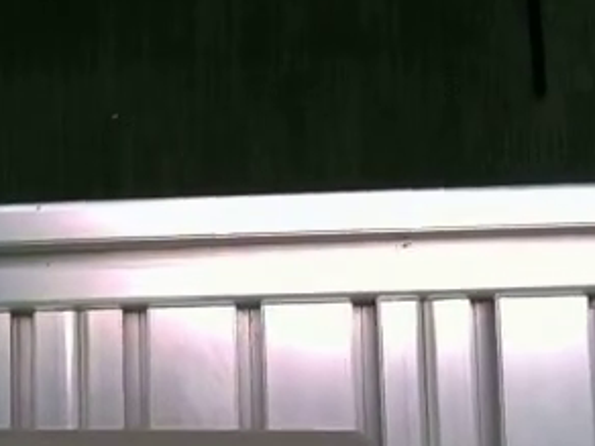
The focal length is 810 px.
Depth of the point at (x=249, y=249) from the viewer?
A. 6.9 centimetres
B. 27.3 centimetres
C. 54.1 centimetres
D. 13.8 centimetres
B.
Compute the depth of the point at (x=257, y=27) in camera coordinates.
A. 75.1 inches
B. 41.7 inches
B.
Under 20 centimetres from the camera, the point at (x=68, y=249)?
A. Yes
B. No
B.
